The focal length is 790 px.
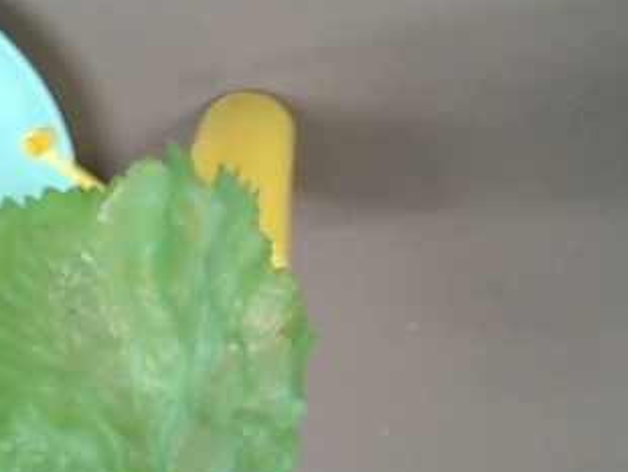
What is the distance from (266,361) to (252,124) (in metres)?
0.20

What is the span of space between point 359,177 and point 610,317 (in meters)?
0.16

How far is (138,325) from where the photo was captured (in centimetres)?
14.6

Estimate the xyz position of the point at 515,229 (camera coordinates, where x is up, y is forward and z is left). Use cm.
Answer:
(0.2, 42.2, -10.3)

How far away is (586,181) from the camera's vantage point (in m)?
0.41

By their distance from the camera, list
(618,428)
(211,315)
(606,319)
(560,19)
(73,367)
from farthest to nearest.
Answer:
(618,428) → (606,319) → (560,19) → (211,315) → (73,367)

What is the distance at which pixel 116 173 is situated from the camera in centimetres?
40.7

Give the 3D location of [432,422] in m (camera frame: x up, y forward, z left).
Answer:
(-0.115, 0.487, -0.072)

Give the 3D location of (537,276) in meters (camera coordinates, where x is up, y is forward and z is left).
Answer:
(-0.023, 0.435, -0.118)

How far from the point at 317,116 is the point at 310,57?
0.03 m

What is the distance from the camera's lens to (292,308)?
0.17m

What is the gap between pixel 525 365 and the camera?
46.5cm

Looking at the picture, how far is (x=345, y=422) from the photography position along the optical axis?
489 mm

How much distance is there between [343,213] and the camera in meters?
0.42

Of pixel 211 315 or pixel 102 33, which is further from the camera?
pixel 102 33

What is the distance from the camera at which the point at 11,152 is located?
395mm

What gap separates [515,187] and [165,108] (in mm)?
179

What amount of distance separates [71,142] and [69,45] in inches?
1.98

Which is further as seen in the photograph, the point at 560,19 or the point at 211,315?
the point at 560,19

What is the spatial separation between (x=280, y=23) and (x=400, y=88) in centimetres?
6.4

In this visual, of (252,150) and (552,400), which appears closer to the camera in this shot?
(252,150)

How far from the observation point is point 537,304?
1.458 ft

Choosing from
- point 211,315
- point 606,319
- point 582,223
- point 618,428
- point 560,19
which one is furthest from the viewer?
point 618,428
